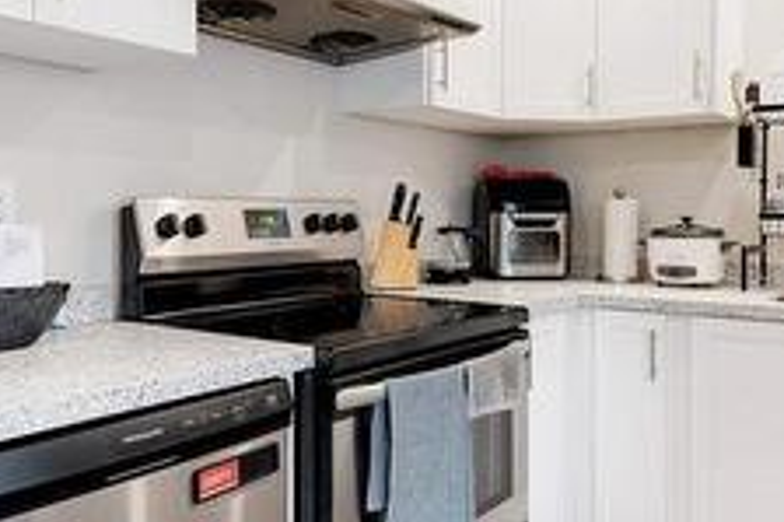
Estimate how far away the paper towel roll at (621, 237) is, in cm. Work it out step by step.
Endpoints: (622, 191), (621, 283)
Real span ≈ 31.8 cm
Span in pixels = √((622 − 621)² + (283 − 191)²) = 92 px
Focal length ≈ 780 px
Distance = focal length × real span / span in pixels = 780 × 31.8 / 92 = 269.6 cm
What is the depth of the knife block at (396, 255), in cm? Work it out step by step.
Endpoints: (395, 221), (395, 290)
Real span ≈ 21.3 cm
Span in pixels = 290 − 221 = 69 px
Distance = focal length × real span / span in pixels = 780 × 21.3 / 69 = 240.8 cm
